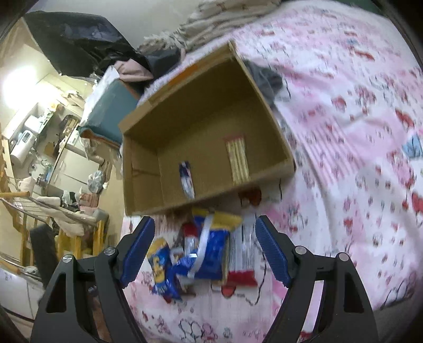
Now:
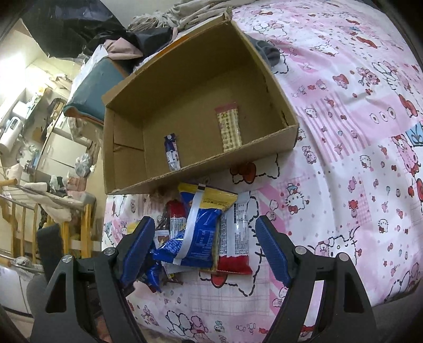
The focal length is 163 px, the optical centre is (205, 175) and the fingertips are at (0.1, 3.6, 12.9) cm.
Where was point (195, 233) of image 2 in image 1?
[207, 250]
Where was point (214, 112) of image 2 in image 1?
[223, 141]
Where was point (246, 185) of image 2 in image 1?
[252, 207]
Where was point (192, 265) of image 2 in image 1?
[204, 278]
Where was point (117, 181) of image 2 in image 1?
[136, 205]
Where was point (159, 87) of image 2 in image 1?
[172, 118]
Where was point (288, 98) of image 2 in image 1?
[290, 127]
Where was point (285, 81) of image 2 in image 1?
[288, 109]
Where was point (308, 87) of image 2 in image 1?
[309, 113]
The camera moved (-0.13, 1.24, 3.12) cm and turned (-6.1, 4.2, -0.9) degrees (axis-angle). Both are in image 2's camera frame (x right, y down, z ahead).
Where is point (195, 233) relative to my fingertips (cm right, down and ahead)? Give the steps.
In image 1: (207, 250)
Lens distortion: small
With the camera's turn undone = (207, 250) rotated by (6.1, -4.2, 0.9) degrees = (194, 230)
Shift in y = 230 − 233 = -3 px, too small to triangulate
Estimated depth ≈ 16.6 cm
Right of the camera ≈ -1.0 cm
Down from the camera ≈ 6.1 cm
Offset = (right, down, depth) − fingertips = (-1.0, 6.1, 16.6) − (0.1, 3.6, 12.9) = (-1.1, 2.5, 3.7) cm
Between the fingers? no
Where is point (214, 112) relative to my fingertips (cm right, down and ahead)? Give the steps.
In image 1: (223, 141)
Lens distortion: too large to triangulate
Estimated depth ≈ 25.7 cm
Right of the camera ≈ 1.5 cm
Down from the camera ≈ -10.6 cm
Offset = (right, down, depth) − fingertips = (1.5, -10.6, 25.7) − (0.1, 3.6, 12.9) = (1.4, -14.2, 12.8) cm
Between the fingers? no
